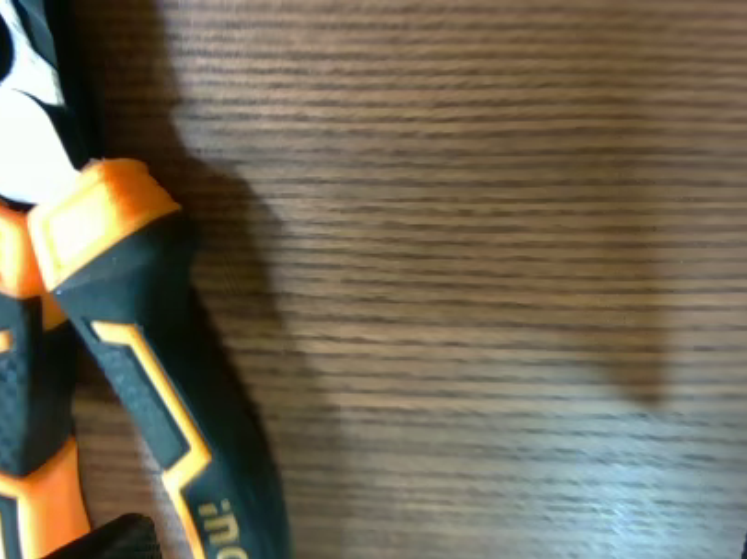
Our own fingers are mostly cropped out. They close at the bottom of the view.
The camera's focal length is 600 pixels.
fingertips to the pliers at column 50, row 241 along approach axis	1.3 centimeters
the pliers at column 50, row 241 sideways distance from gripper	5.9 centimeters left
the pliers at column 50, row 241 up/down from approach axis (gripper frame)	4.6 centimeters up
